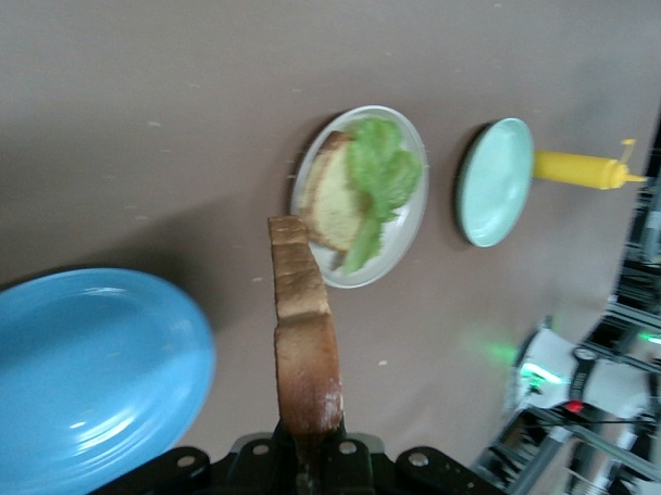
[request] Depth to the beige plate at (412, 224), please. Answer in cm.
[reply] Depth: 53.4 cm.
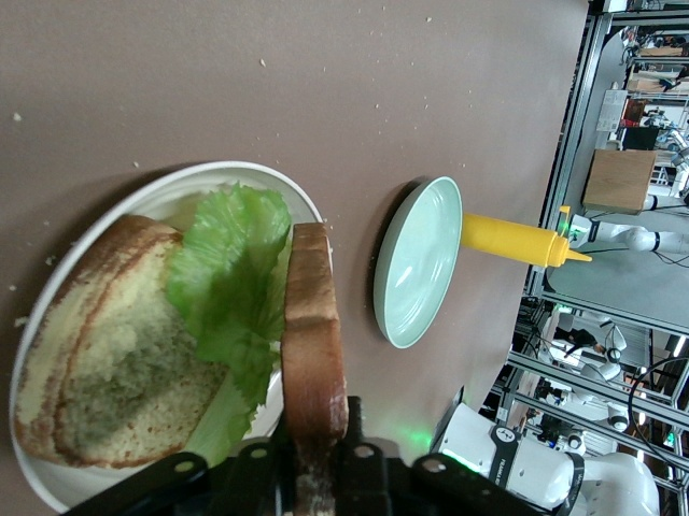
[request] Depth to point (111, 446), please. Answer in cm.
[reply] Depth: 17.7 cm.
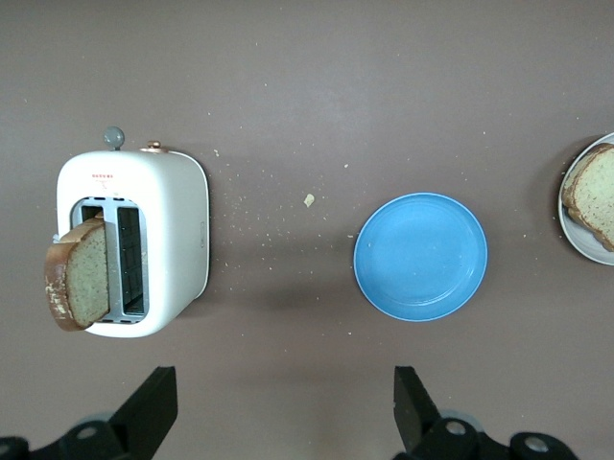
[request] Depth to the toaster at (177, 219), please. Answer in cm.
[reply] Depth: 45.2 cm.
